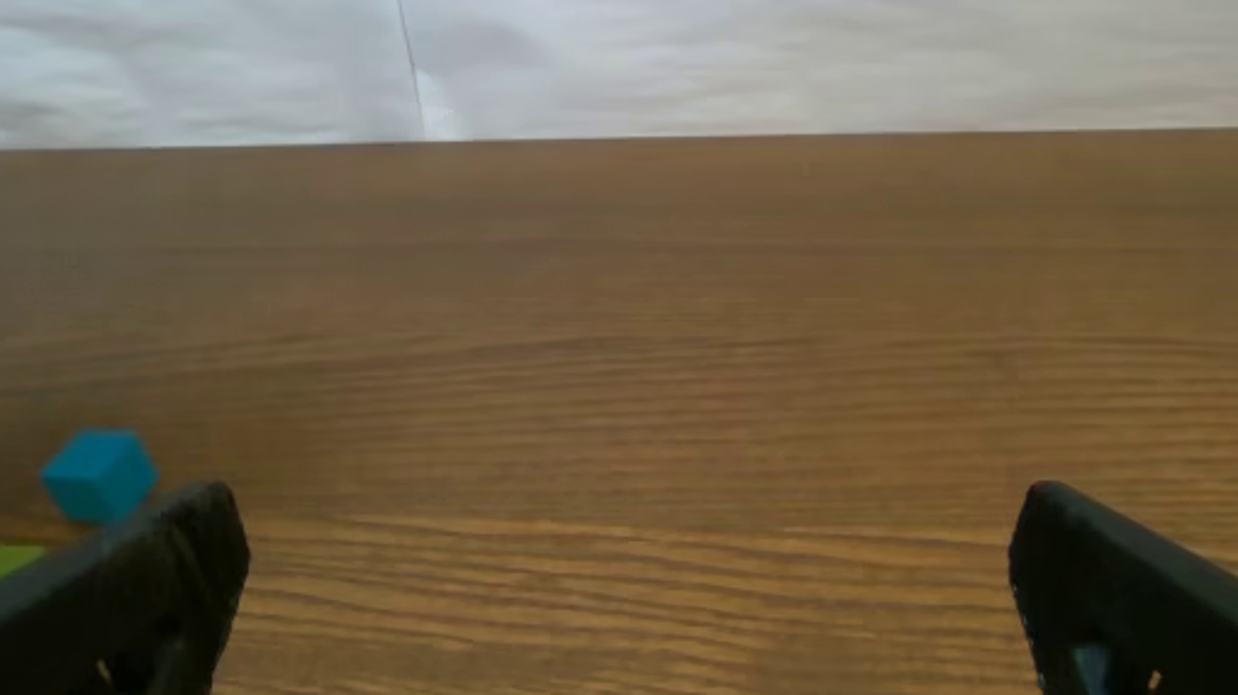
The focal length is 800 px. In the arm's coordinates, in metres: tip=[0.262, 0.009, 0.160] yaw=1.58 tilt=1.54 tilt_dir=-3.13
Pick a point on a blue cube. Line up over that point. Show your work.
Blue cube: pixel (98, 476)
Spot straight below the gripper: below the picture
Offset right in the picture ≈ -0.225 m
Offset up in the picture ≈ 0.160 m
Picture right, in the arm's axes = (cos(yaw), sin(yaw)) = (cos(1.58), sin(1.58)) = (-0.009, 1.000)
Picture up, in the arm's axes = (-sin(yaw), cos(yaw)) = (-1.000, -0.009)
Move = offset right × picture right + offset up × picture up = -0.225 × (-0.009, 1.000) + 0.160 × (-1.000, -0.009) = (-0.158, -0.226) m
Target = tip + move = (0.262, 0.009) + (-0.158, -0.226) = (0.104, -0.217) m
Distance to move = √((-0.158)² + (-0.226)²) = 0.276 m
Lined up before the move (within 0.02 m)? 0.276 ≥ 0.02, so no
